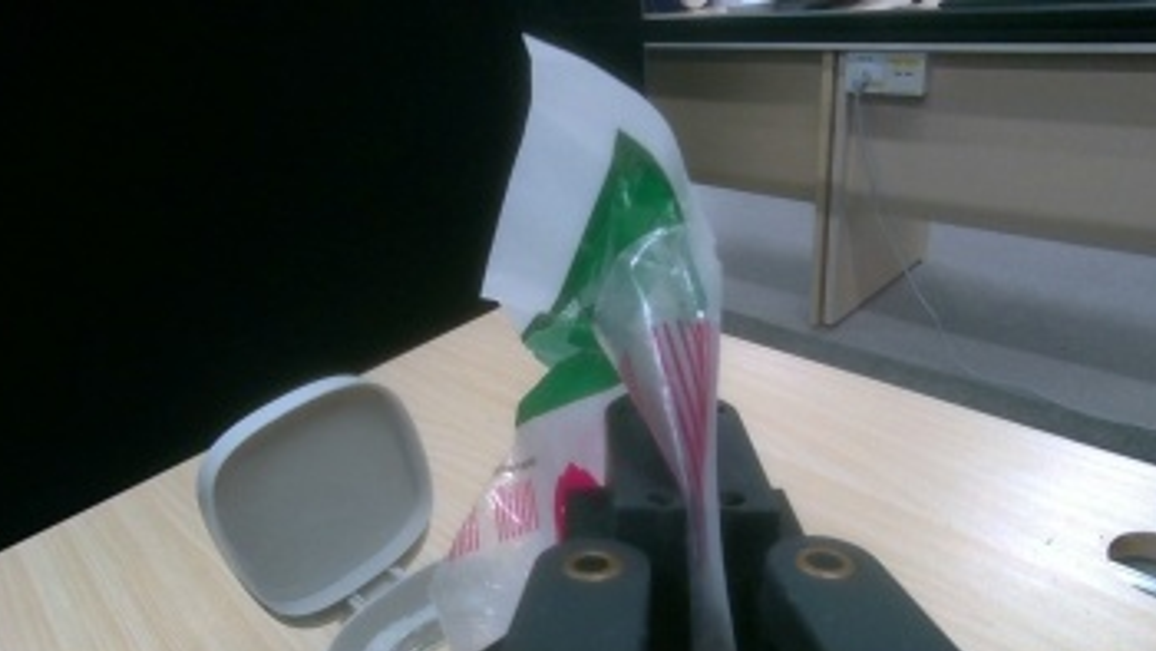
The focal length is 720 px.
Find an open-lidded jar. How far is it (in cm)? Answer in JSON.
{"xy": [318, 497], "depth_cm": 24.3}
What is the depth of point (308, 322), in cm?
62.2
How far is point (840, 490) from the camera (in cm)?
42.5
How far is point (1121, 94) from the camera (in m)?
1.214
